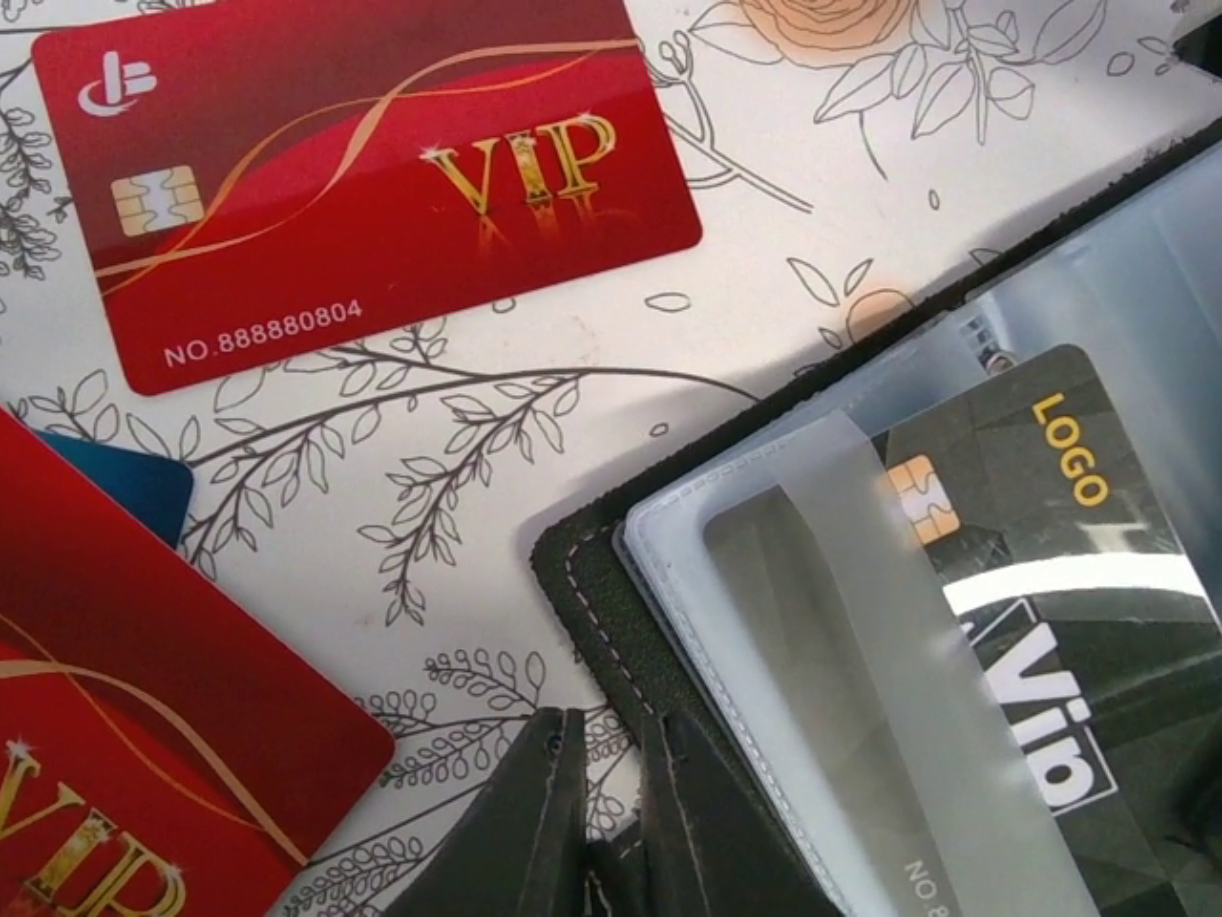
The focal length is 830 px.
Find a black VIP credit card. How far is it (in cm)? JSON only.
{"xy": [1016, 472], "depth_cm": 10.6}
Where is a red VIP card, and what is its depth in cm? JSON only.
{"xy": [358, 163], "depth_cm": 12.0}
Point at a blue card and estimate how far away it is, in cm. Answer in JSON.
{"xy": [140, 478], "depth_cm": 11.0}
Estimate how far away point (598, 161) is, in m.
0.127
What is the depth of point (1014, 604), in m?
0.108
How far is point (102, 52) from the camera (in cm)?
11.6
